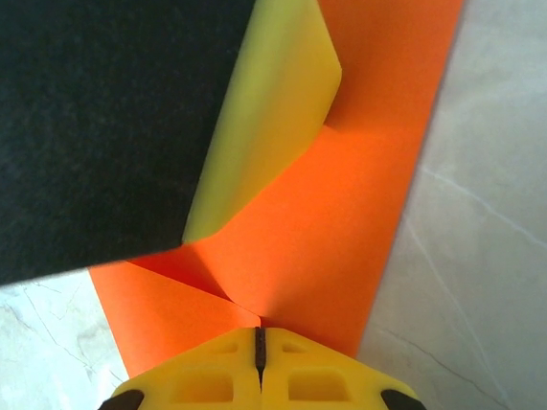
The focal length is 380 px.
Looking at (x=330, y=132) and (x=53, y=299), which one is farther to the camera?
(x=53, y=299)

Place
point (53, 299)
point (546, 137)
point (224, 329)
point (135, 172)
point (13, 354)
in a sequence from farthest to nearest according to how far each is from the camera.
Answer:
point (13, 354) > point (53, 299) > point (224, 329) > point (546, 137) > point (135, 172)

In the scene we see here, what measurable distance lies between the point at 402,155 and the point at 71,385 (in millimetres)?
155

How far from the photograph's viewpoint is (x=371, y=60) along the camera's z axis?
2.95 inches

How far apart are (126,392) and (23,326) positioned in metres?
0.140

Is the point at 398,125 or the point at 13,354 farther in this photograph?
the point at 13,354

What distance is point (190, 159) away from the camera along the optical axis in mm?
44

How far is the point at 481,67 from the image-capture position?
0.216ft

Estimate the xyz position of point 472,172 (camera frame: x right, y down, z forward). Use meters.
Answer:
(0.035, -0.006, 0.068)

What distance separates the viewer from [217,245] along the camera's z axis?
0.100 meters

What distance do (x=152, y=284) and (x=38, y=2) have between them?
3.78 inches

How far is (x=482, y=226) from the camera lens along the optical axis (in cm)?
6.8

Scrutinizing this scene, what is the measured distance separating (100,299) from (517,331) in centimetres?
12.2

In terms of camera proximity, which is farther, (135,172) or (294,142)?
(294,142)

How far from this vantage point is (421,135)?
0.236 ft

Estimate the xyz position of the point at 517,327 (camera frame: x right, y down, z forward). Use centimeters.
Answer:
(4.3, 2.1, 6.7)

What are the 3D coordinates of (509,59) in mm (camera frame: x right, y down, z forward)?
(39, -24, 64)

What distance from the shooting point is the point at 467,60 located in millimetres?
67

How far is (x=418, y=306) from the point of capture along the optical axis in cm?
7.5

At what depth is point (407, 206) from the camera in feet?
0.244

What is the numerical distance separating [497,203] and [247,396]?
0.176ft

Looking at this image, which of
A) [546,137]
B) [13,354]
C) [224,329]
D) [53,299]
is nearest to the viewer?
[546,137]
